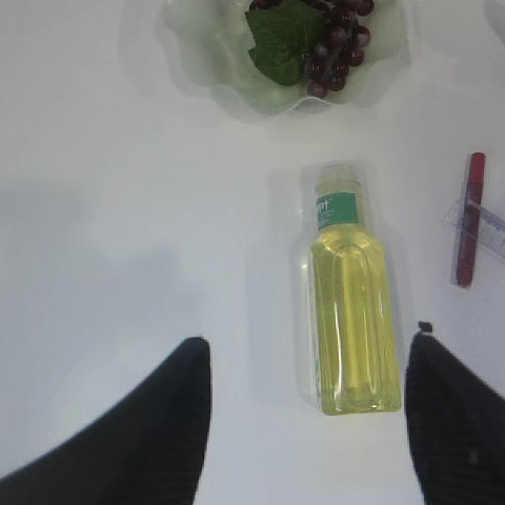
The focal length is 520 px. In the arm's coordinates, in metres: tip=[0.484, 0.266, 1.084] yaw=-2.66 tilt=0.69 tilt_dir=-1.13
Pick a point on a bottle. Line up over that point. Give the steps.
Bottle: at (351, 316)
Going straight down, the gripper lands at: (291, 399)
Offset right in the image ≈ 0.046 m
Offset up in the image ≈ 0.062 m
Image right, in the arm's axes = (cos(yaw), sin(yaw)) = (cos(-2.66), sin(-2.66)) = (-0.886, -0.463)
Image up, in the arm's axes = (-sin(yaw), cos(yaw)) = (0.463, -0.886)
Move = offset right × image right + offset up × image up = 0.046 × (-0.886, -0.463) + 0.062 × (0.463, -0.886) = (-0.012, -0.076) m
Target = tip + move = (0.484, 0.266) + (-0.012, -0.076) = (0.472, 0.190) m
Length of the move = √((-0.012)² + (-0.076)²) = 0.077 m
Lined up before moving (within 0.02 m)? 0.077 ≥ 0.02, so no
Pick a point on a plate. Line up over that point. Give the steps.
Plate: at (215, 74)
Going straight down, the gripper lands at: (291, 399)
Offset right in the image ≈ -0.075 m
Offset up in the image ≈ 0.291 m
Image right, in the arm's axes = (cos(yaw), sin(yaw)) = (cos(-2.66), sin(-2.66)) = (-0.886, -0.463)
Image up, in the arm's axes = (-sin(yaw), cos(yaw)) = (0.463, -0.886)
Move = offset right × image right + offset up × image up = -0.075 × (-0.886, -0.463) + 0.291 × (0.463, -0.886) = (0.201, -0.223) m
Target = tip + move = (0.484, 0.266) + (0.201, -0.223) = (0.685, 0.043) m
Length of the move = √(0.201² + (-0.223)²) = 0.300 m
Lined up before moving (within 0.02 m)? 0.300 ≥ 0.02, so no
